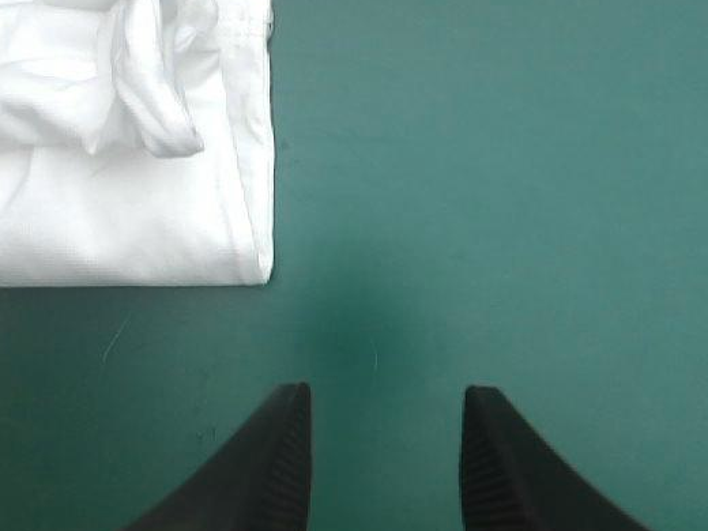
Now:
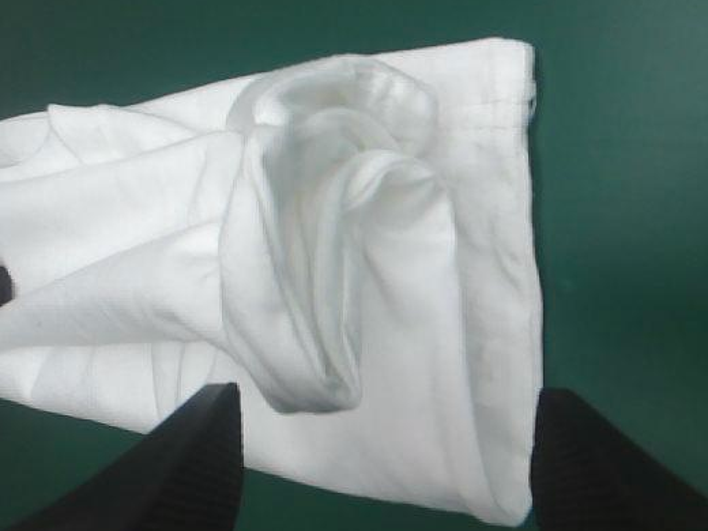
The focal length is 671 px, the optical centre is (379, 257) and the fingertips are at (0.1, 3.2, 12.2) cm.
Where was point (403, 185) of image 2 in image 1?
[201, 51]
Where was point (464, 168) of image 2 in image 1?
[226, 61]
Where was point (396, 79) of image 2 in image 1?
out of view
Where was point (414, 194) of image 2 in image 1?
[205, 61]
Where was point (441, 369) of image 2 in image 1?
[223, 172]
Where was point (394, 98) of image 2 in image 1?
out of view
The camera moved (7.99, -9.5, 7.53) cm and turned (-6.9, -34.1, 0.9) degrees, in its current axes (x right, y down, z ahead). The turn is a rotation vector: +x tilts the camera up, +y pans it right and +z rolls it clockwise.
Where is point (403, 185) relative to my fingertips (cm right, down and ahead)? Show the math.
Same point in image 1: (201, 51)
Lens distortion: small
Without the rotation = (201, 51) rotated by (6.9, 34.1, -0.9) degrees = (611, -50)
Shift in y = -50 - 185 = -235 px
Pixels from centre = -50 - 257 = -307 px
Depth = (focal length · move down - pixels from centre · move ahead) / shift = (671 · (-9.5) - (-307) · 7.53) / (-235) = (-6374.5 - (-2311.71)) / (-235) = -4062.79 / (-235) = 17.3 cm
Right of the camera = (x - centre x) · depth / focal length = (403 - 379) · 17.3 / 671 = 0.6 cm
Down from the camera = (y - centre y) · depth / focal length = (185 - 257) · 17.3 / 671 = -1.9 cm
From the fingertips = (right, down, depth) - fingertips = (0.6, -1.9, 17.3) - (0.1, 3.2, 12.2) = (0.5, -5.1, 5.1) cm
Would the fingertips close on that exact spot? no
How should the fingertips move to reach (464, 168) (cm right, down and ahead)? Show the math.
Same point in image 1: (226, 61)
Lens distortion: small
Without the rotation = (226, 61) rotated by (6.9, 34.1, -0.9) degrees = (639, -45)
Shift in y = -45 - 168 = -213 px
Pixels from centre = -45 - 257 = -302 px
Depth = (focal length · move down - pixels from centre · move ahead) / shift = (671 · (-9.5) - (-302) · 7.53) / (-213) = (-6374.5 - (-2274.06)) / (-213) = -4100.44 / (-213) = 19.3 cm
Right of the camera = (x - centre x) · depth / focal length = (464 - 379) · 19.3 / 671 = 2.4 cm
Down from the camera = (y - centre y) · depth / focal length = (168 - 257) · 19.3 / 671 = -2.6 cm
From the fingertips = (right, down, depth) - fingertips = (2.4, -2.6, 19.3) - (0.1, 3.2, 12.2) = (2.3, -5.8, 7.1) cm
Would the fingertips close on that exact spot? no
